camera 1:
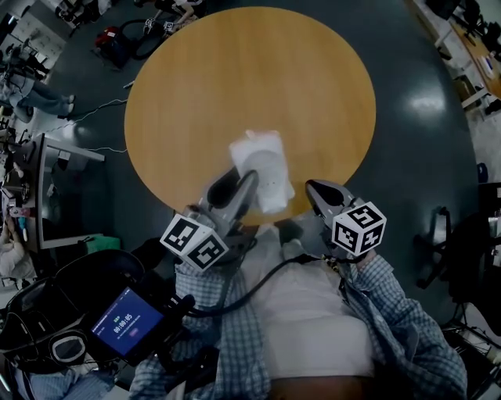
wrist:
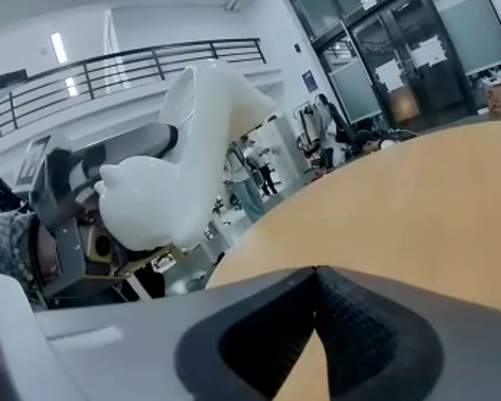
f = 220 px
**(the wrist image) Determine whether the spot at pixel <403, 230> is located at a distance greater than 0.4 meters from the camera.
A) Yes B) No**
B) No

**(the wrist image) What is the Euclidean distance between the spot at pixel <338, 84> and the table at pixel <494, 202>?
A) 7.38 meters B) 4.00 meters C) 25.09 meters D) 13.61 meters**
B) 4.00 meters

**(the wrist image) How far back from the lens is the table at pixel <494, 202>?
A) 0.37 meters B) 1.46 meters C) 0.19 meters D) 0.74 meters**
C) 0.19 meters

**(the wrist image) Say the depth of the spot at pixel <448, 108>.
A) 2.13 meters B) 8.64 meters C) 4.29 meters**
A) 2.13 meters

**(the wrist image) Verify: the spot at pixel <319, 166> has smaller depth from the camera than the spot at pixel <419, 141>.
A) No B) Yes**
A) No

